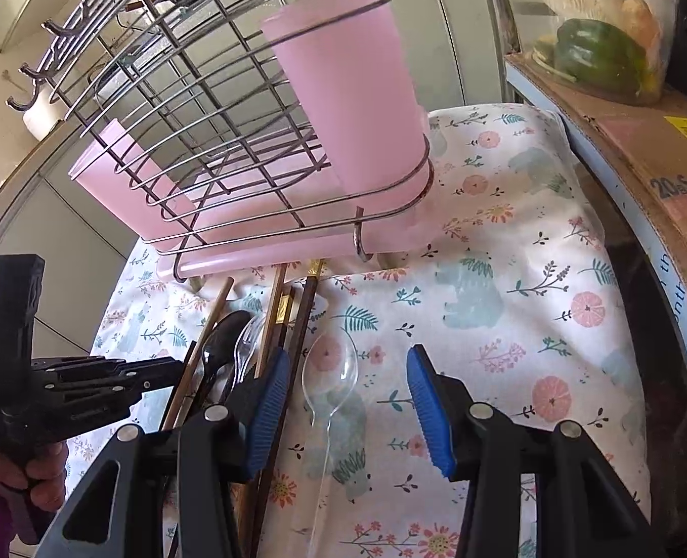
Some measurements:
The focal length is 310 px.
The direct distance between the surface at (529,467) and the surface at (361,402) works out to 11 cm.
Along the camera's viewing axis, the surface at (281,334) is 20 cm out.
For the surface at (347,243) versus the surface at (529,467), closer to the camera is the surface at (529,467).
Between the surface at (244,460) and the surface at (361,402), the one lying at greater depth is the surface at (361,402).
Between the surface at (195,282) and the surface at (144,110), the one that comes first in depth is the surface at (195,282).
